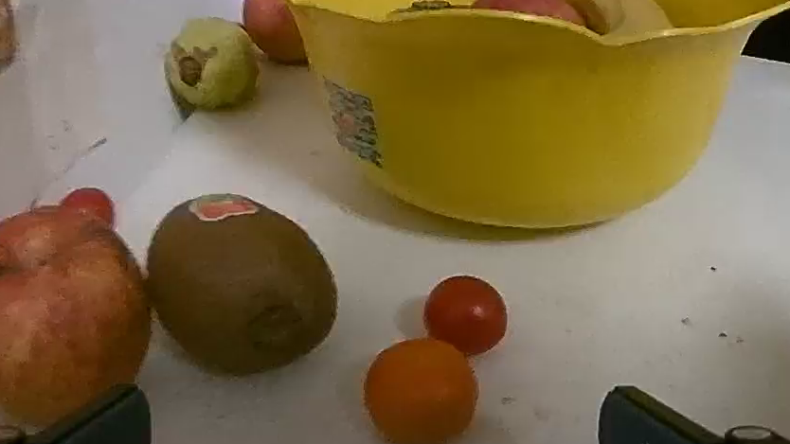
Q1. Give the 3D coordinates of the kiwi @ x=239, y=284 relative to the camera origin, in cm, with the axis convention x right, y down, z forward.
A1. (-3.8, 1.9, 19.6)

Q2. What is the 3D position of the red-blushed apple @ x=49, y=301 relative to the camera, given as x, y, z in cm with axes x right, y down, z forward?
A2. (-8.8, 2.2, 17.6)

